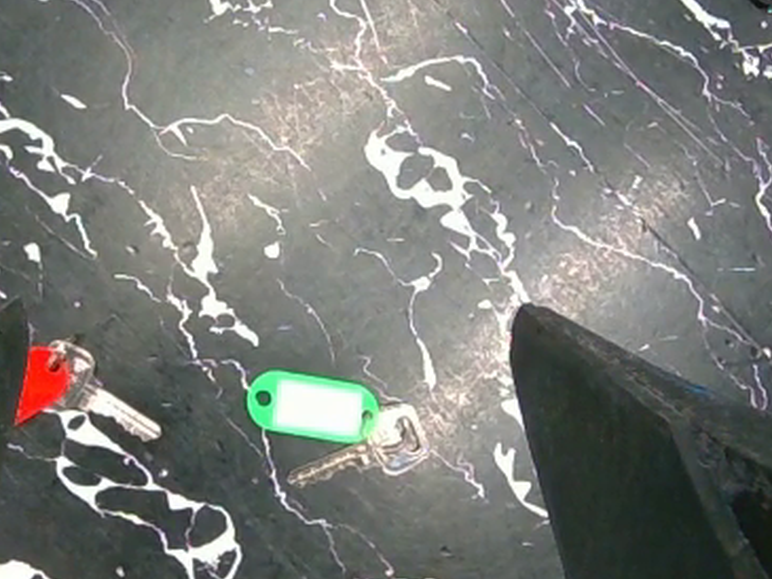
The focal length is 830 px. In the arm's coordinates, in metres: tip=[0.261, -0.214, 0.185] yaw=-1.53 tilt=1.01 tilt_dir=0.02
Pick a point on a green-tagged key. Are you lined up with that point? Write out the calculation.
Green-tagged key: pixel (286, 404)
Where the gripper would land, going straight down: (257, 329)
Error right in the image ≈ 0.010 m
Error up in the image ≈ -0.027 m
Image right, in the arm's axes = (cos(yaw), sin(yaw)) = (cos(-1.53), sin(-1.53)) = (0.041, -0.999)
Image up, in the arm's axes = (-sin(yaw), cos(yaw)) = (0.999, 0.041)
Move = error right × image right + error up × image up = 0.010 × (0.041, -0.999) + (-0.027) × (0.999, 0.041) = (-0.027, -0.011) m
New position = tip + move = (0.261, -0.214) + (-0.027, -0.011) = (0.234, -0.225) m
Distance to move = √((-0.027)² + (-0.011)²) = 0.029 m
Lined up (within 0.02 m)? 0.029 ≥ 0.02, so no
